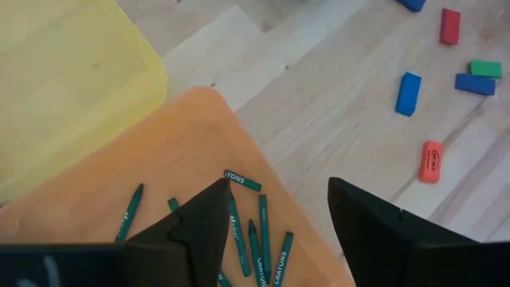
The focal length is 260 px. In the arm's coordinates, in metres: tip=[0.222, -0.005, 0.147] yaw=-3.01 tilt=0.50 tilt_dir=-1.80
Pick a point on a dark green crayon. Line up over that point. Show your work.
Dark green crayon: pixel (245, 182)
Going straight down, the gripper lands at: (238, 182)
Gap right in the image ≈ 0.006 m
Gap up in the image ≈ -0.001 m
Image right, in the arm's axes = (cos(yaw), sin(yaw)) = (cos(-3.01), sin(-3.01)) = (-0.991, -0.131)
Image up, in the arm's axes = (-sin(yaw), cos(yaw)) = (0.131, -0.991)
Move = gap right × image right + gap up × image up = 0.006 × (-0.991, -0.131) + (-0.001) × (0.131, -0.991) = (-0.006, 0.000) m
New position = tip + move = (0.222, -0.005) + (-0.006, 0.000) = (0.216, -0.005) m
Length of the move = √((-0.006)² + 0.000²) = 0.006 m
Lined up before the move (within 0.02 m)? 0.006 < 0.02, so yes
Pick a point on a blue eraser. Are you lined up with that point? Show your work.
Blue eraser: pixel (411, 80)
Going straight down, the gripper lands at: (238, 182)
Gap right in the image ≈ 0.204 m
Gap up in the image ≈ 0.119 m
Image right, in the arm's axes = (cos(yaw), sin(yaw)) = (cos(-3.01), sin(-3.01)) = (-0.991, -0.131)
Image up, in the arm's axes = (-sin(yaw), cos(yaw)) = (0.131, -0.991)
Move = gap right × image right + gap up × image up = 0.204 × (-0.991, -0.131) + 0.119 × (0.131, -0.991) = (-0.187, -0.145) m
New position = tip + move = (0.222, -0.005) + (-0.187, -0.145) = (0.035, -0.150) m
Length of the move = √((-0.187)² + (-0.145)²) = 0.237 m
Lined up (within 0.02 m)? 0.237 ≥ 0.02, so no
